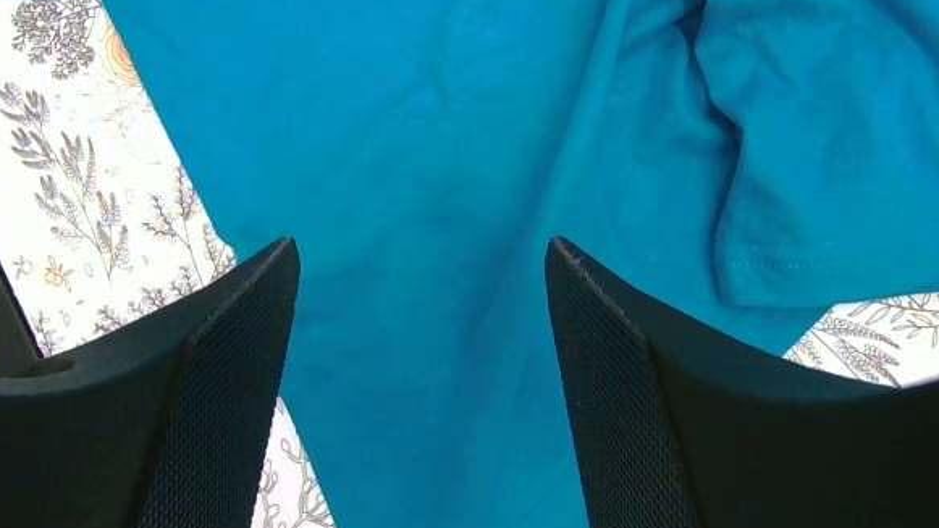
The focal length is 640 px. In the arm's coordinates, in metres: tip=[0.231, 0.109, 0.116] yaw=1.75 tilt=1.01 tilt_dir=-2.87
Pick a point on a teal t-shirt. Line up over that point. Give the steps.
Teal t-shirt: pixel (445, 23)
Spot straight below the gripper: (459, 255)
Offset right in the picture ≈ -0.005 m
Offset up in the picture ≈ 0.094 m
Picture right, in the arm's axes = (cos(yaw), sin(yaw)) = (cos(1.75), sin(1.75)) = (-0.178, 0.984)
Picture up, in the arm's axes = (-sin(yaw), cos(yaw)) = (-0.984, -0.178)
Move = offset right * picture right + offset up * picture up = -0.005 * (-0.178, 0.984) + 0.094 * (-0.984, -0.178) = (-0.092, -0.022) m
Target = tip + move = (0.231, 0.109) + (-0.092, -0.022) = (0.139, 0.087) m
Distance to move = sqrt((-0.092)^2 + (-0.022)^2) = 0.095 m
Lined up before the move (within 0.02 m)? 0.095 >= 0.02, so no
